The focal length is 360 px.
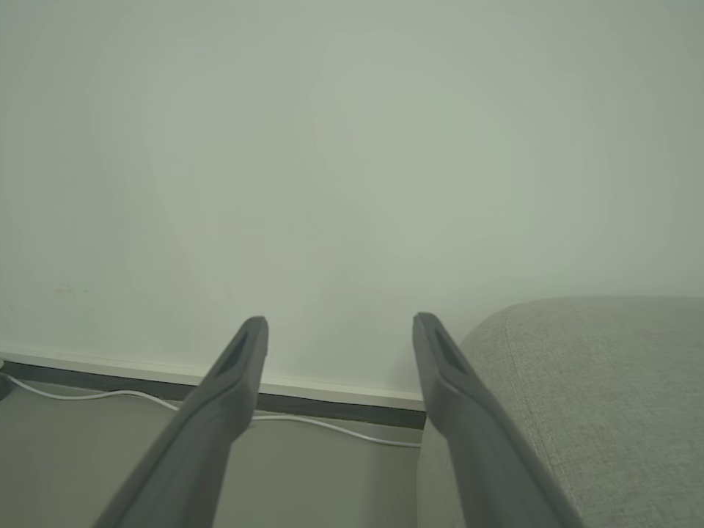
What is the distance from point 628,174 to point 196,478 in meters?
0.478

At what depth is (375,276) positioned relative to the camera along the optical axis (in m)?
0.483

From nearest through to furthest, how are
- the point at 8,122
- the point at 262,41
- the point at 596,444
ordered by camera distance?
the point at 596,444
the point at 262,41
the point at 8,122

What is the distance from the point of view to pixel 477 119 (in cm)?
38.4

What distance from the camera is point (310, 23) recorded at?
1.183 feet

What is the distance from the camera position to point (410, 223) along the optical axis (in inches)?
17.45

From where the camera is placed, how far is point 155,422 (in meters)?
0.581

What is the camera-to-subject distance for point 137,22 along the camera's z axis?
0.372m

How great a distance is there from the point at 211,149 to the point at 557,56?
0.366 meters

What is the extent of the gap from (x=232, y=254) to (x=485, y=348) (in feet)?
1.121

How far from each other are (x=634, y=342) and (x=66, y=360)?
2.675ft

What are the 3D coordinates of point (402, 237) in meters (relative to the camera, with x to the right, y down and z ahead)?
(0.061, -0.032, 0.453)

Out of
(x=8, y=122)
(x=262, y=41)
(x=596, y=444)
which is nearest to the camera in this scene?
(x=596, y=444)

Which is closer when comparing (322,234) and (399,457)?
(322,234)

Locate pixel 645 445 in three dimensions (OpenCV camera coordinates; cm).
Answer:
(14.2, 8.7, 17.0)

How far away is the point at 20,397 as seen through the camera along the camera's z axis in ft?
2.030

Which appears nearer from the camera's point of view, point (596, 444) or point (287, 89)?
point (596, 444)

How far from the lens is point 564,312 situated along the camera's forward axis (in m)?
0.295

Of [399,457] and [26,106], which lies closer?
[26,106]

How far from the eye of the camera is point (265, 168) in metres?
0.430

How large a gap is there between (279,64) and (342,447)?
53.2 centimetres

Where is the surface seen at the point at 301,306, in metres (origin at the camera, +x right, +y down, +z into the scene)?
(-0.074, 0.061, 0.518)

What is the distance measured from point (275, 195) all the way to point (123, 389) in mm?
493
